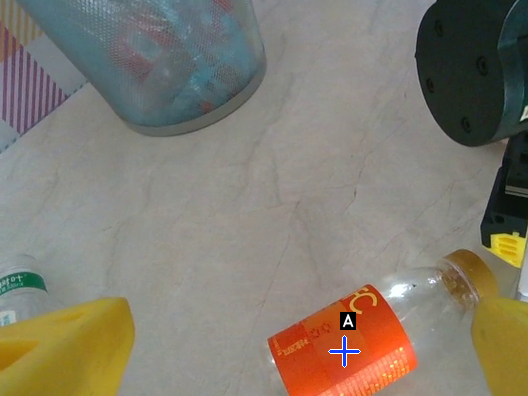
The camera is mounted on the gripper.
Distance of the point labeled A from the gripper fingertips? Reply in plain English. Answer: Straight-line range from the fingertips to the point labeled A: 134 millimeters.
